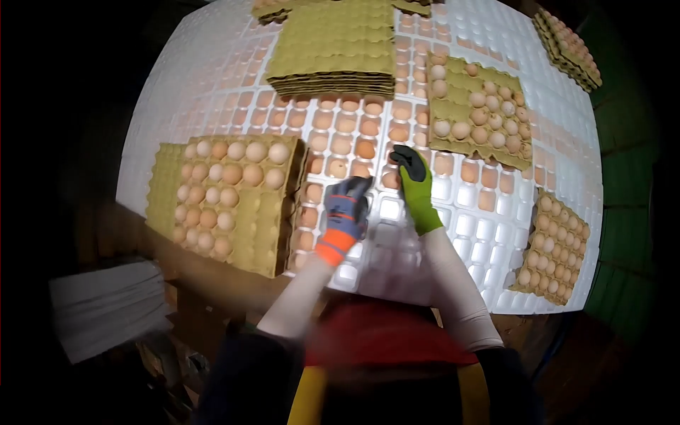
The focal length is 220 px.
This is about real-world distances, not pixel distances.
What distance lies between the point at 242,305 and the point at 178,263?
891mm

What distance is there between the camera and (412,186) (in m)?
0.38

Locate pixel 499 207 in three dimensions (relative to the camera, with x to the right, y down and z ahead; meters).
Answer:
(0.401, -0.013, 0.419)

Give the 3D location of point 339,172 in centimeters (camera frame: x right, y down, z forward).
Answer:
(1.0, -9.8, 52.9)

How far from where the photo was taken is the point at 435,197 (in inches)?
17.81

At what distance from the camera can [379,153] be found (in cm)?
46.5

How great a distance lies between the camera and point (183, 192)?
0.41 m

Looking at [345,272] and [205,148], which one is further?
[345,272]

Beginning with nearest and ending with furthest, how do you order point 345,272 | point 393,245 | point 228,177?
point 228,177 → point 393,245 → point 345,272

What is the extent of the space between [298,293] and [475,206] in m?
0.43

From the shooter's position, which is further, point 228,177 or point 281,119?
point 281,119

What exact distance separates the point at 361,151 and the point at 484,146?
30.1 cm

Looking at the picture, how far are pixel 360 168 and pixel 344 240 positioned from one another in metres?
0.19

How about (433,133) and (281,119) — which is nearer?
(433,133)

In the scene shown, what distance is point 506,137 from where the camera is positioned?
1.224 ft

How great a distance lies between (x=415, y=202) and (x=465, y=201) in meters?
0.16

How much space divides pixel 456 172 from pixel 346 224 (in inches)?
11.09

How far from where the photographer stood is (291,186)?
43.3cm

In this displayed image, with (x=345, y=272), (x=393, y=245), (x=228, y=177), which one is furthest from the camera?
(x=345, y=272)

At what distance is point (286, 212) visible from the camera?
0.44 meters

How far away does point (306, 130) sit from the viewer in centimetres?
49.9

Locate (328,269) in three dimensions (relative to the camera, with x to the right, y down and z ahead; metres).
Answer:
(-0.012, 0.103, 0.382)

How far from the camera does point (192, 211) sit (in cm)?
40.8
